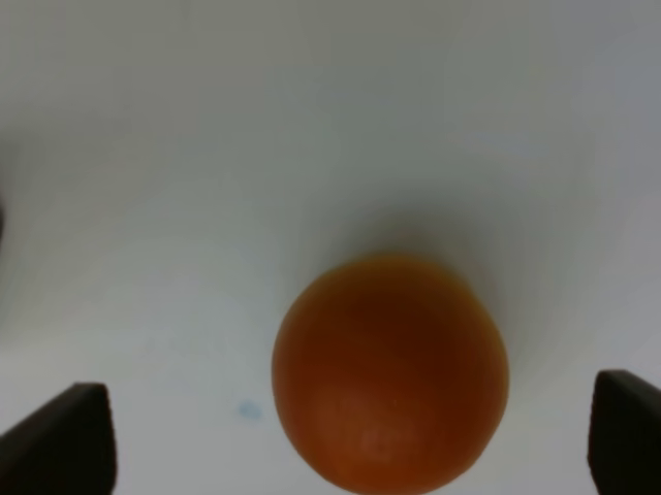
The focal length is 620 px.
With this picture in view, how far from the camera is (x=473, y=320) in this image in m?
0.175

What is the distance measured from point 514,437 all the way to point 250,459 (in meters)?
0.091

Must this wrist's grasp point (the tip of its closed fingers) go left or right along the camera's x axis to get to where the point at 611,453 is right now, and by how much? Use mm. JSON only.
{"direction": "right", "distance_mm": 45}

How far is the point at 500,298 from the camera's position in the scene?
200 mm

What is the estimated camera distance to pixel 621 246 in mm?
192

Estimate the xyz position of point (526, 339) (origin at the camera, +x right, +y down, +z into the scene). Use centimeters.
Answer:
(6.3, 2.8, 20.1)

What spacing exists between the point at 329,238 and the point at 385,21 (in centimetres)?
6.9

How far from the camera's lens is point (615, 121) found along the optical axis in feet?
0.612

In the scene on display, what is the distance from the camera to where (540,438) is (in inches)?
8.09

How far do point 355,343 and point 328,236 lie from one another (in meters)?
0.049

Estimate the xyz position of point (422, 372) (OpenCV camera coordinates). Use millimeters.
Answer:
(24, 31, 159)

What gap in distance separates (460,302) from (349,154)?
0.059 metres

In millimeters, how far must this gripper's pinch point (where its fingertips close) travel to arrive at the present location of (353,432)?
42

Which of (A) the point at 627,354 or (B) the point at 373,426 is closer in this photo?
(B) the point at 373,426

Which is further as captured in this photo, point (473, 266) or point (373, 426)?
point (473, 266)

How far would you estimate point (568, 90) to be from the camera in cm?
18.7

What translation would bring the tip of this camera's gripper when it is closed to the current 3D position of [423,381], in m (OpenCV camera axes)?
(0.019, 0.002, 0.038)

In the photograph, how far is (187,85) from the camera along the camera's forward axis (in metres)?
0.200

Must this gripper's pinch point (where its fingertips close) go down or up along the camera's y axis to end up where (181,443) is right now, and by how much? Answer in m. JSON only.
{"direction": "down", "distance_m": 0.038}

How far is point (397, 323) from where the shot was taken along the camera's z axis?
166 mm

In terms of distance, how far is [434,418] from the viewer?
15.6cm

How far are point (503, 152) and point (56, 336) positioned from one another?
0.165 meters

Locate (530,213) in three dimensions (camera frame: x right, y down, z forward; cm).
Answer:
(6.3, -1.2, 19.4)

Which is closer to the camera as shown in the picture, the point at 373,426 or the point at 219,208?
the point at 373,426

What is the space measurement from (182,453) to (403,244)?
0.109m
